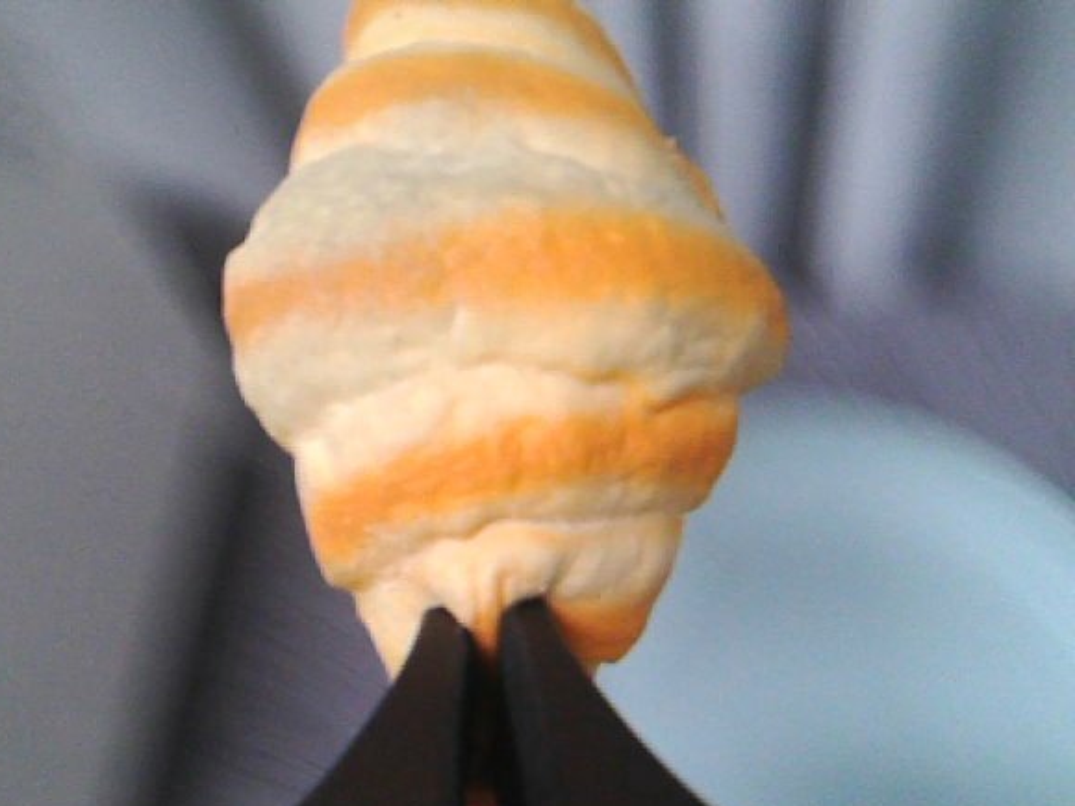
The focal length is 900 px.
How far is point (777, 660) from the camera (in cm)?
30.4
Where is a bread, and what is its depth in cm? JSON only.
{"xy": [501, 314], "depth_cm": 10.0}
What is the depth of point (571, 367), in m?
0.10
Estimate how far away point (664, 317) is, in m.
0.10
